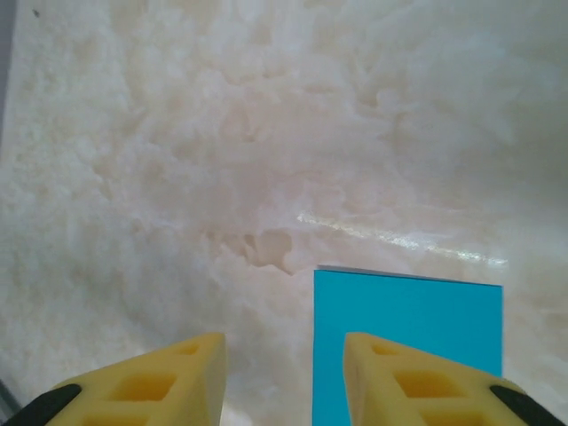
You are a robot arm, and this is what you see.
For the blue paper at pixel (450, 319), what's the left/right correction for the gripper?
Approximately 8.0cm to the right.
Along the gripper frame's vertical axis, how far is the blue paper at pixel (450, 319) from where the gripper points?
The gripper should go 4.6cm down.
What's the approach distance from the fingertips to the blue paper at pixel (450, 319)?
6.0cm more.
